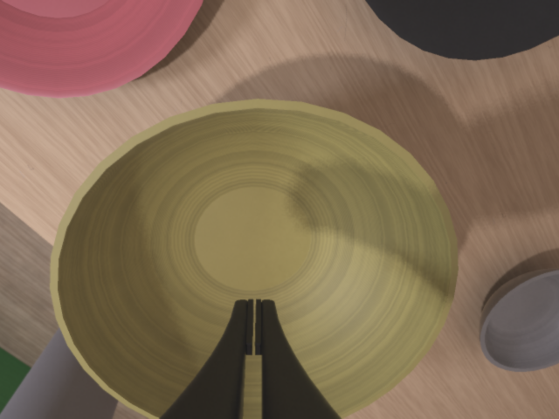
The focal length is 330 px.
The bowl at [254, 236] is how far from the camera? 20.0 cm
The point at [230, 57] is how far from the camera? 16.4 cm
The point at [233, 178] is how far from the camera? 18.3 cm
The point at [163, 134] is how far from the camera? 12.6 cm
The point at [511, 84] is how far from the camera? 18.8 cm
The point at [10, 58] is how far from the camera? 14.0 cm
